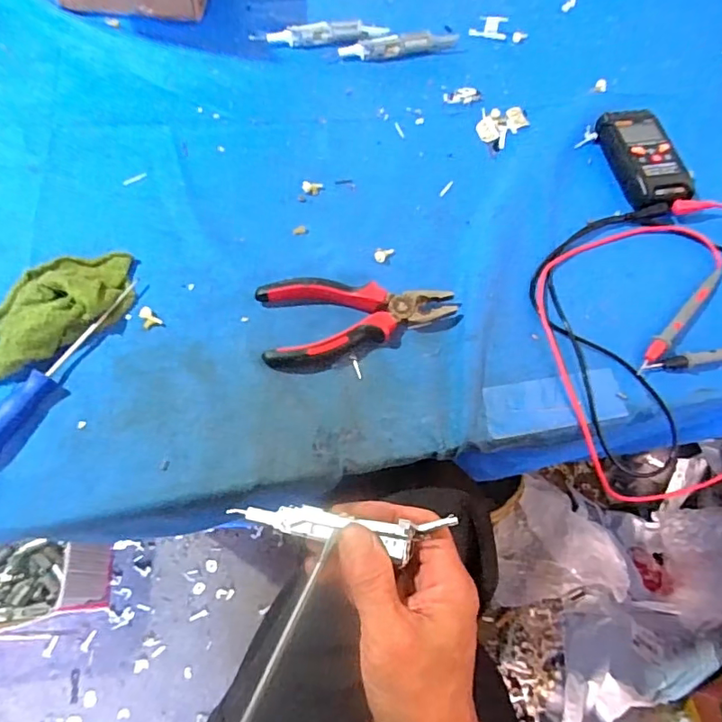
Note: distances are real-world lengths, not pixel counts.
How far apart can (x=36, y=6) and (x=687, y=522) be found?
113.8 centimetres

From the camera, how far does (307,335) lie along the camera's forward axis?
0.43m

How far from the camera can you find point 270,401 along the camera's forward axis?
0.40m

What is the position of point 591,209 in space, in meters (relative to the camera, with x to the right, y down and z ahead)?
(0.217, -0.143, 0.497)

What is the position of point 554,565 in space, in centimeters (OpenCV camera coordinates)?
(32.6, 34.6, 89.0)

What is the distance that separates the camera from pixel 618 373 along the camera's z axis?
1.400 feet

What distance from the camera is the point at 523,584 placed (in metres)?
0.89

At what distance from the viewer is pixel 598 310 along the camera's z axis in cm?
45.2

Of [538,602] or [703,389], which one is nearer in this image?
[703,389]

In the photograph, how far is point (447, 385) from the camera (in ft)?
1.35

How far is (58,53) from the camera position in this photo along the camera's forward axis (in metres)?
0.55

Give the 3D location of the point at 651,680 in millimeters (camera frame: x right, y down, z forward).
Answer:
(454, 499, 825)

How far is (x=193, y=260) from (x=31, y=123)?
0.732 feet

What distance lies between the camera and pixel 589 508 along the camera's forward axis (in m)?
0.94

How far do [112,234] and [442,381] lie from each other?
12.39 inches

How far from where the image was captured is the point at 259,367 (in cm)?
41.2

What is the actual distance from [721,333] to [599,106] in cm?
27.3

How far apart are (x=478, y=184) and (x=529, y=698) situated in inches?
32.03

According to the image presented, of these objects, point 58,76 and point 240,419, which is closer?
point 240,419

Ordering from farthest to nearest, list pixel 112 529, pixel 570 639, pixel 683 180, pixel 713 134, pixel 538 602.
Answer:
pixel 538 602
pixel 570 639
pixel 713 134
pixel 683 180
pixel 112 529

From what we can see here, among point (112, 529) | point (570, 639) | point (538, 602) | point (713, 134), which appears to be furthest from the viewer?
point (538, 602)

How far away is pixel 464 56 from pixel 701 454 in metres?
0.73

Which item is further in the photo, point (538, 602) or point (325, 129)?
point (538, 602)
